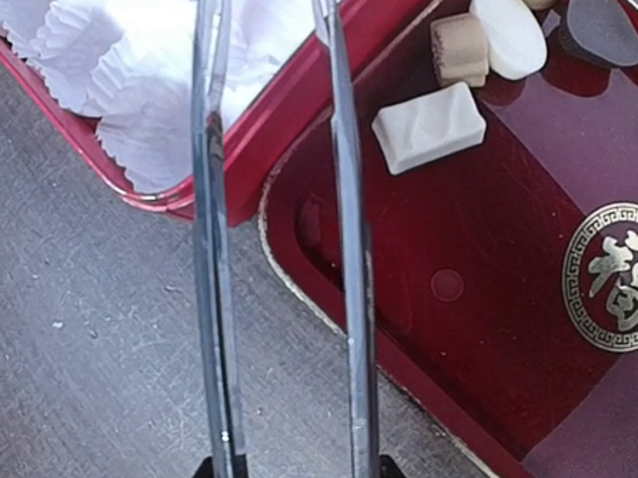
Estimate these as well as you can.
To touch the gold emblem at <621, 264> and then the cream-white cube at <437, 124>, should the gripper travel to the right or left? left
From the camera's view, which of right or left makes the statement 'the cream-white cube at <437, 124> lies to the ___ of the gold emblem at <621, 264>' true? left
